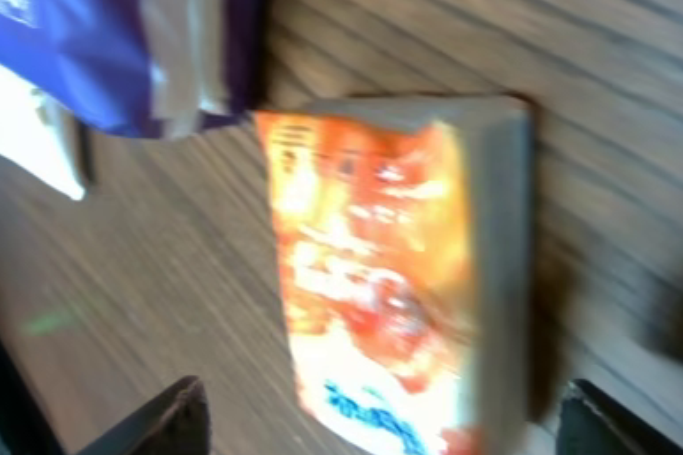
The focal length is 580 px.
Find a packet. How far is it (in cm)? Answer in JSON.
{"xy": [399, 169], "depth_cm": 9.5}
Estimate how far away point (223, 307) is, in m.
0.20
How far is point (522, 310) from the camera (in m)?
0.11
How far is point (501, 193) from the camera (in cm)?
9.9
